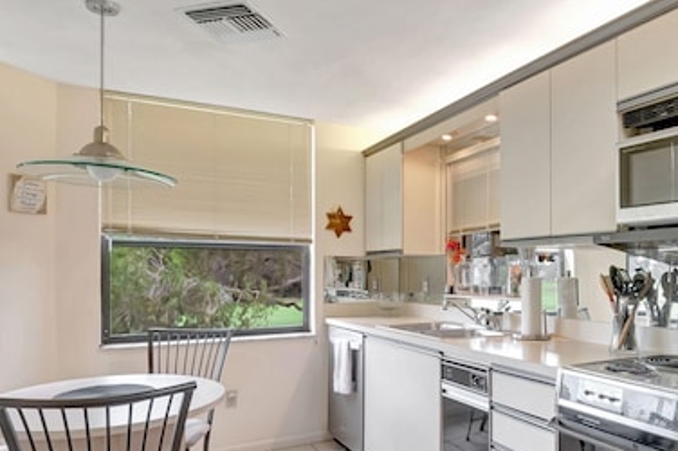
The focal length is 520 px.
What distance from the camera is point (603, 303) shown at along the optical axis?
93.6 inches

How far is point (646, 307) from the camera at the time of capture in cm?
214

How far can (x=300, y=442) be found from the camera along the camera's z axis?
13.0 ft

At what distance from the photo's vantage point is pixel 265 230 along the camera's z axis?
410cm

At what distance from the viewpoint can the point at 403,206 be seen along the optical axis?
375cm

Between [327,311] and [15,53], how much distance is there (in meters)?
2.45

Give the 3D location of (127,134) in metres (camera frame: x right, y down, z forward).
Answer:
(-1.34, -0.58, 3.81)

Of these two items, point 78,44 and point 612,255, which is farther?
point 78,44

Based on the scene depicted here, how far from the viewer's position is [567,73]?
229 cm

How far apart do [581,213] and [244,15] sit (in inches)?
69.8

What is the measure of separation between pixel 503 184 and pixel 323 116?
1.80 m

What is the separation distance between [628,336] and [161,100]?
10.8 ft

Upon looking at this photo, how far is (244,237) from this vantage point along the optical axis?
404 centimetres

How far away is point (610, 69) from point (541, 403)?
139 centimetres

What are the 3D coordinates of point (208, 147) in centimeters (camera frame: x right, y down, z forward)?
(-89, -54, 400)

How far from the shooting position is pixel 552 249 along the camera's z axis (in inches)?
107

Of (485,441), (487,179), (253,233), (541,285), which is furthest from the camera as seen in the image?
(253,233)

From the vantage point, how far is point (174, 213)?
3870 millimetres

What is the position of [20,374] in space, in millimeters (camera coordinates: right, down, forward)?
(-1801, 880, 3360)

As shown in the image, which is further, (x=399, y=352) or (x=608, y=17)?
(x=399, y=352)

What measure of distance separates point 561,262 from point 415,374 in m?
1.00

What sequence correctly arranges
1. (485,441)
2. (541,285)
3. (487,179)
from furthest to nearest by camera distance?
(487,179) → (541,285) → (485,441)

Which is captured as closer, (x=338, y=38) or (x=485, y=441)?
(x=485, y=441)
